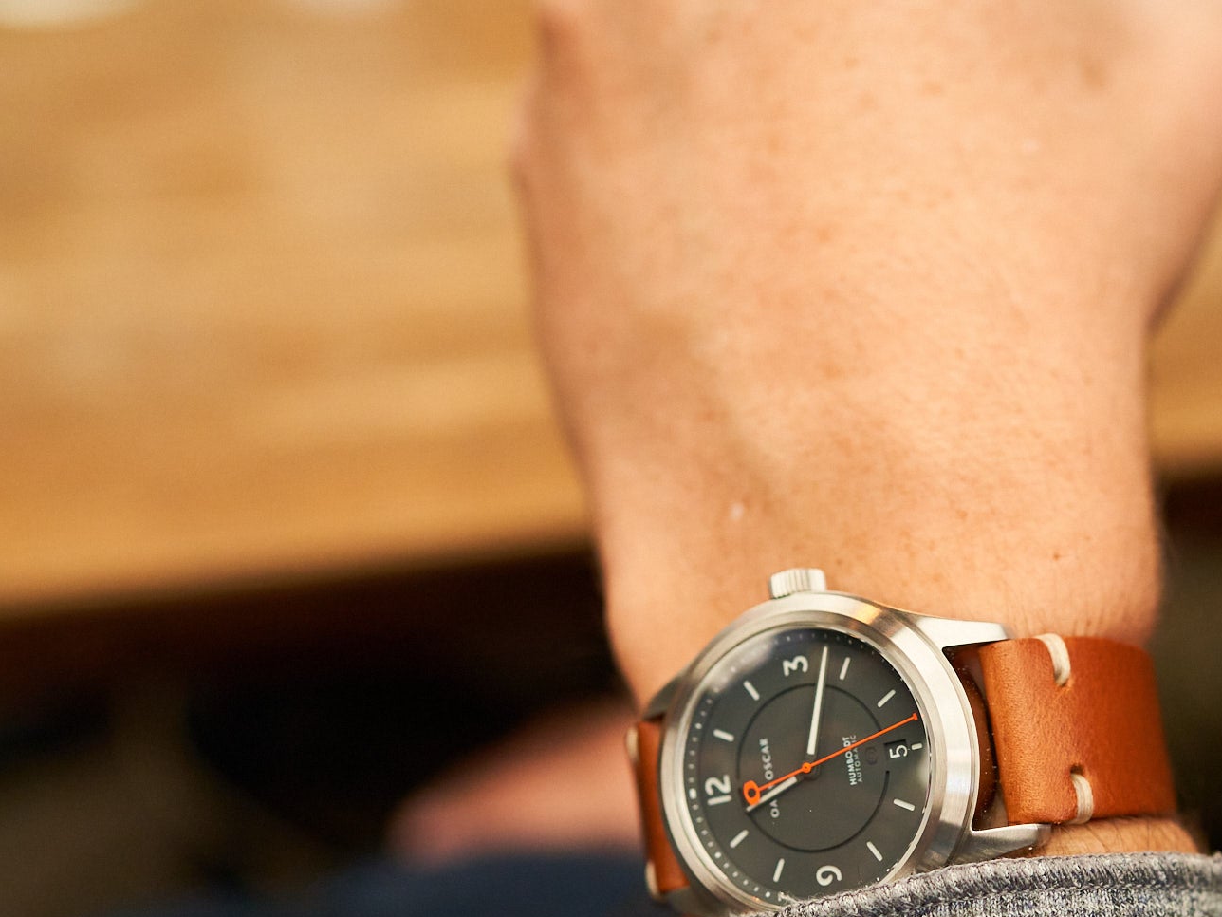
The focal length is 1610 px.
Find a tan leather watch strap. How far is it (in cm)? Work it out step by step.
Position in the image: (1075, 729)
Edges: (1007, 640), (1142, 814)
Size in the image = √((1142 - 1007)² + (814 - 640)²) = 220 px
Real size ≈ 2.6 cm
Distance = focal length × real size / size in the image = 1610 × 2.6 / 220 = 19.0 cm
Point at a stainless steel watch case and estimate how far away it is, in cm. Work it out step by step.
Position in the image: (933, 700)
Edges: (660, 762), (972, 716)
Size in the image = √((972 - 660)² + (762 - 716)²) = 315 px
Real size ≈ 3.7 cm
Distance = focal length × real size / size in the image = 1610 × 3.7 / 315 = 18.9 cm
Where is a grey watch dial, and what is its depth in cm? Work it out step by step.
Position in the image: (806, 764)
Edges: (801, 626), (812, 896)
Size in the image = √((812 - 801)² + (896 - 626)²) = 270 px
Real size ≈ 3.3 cm
Distance = focal length × real size / size in the image = 1610 × 3.3 / 270 = 19.7 cm
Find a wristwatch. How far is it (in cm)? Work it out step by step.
Position in the image: (880, 750)
Edges: (639, 781), (1157, 712)
Size in the image = √((1157 - 639)² + (781 - 712)²) = 523 px
Real size ≈ 6.3 cm
Distance = focal length × real size / size in the image = 1610 × 6.3 / 523 = 19.4 cm
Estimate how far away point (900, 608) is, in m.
0.19
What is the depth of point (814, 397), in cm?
19.8
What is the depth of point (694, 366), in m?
0.21
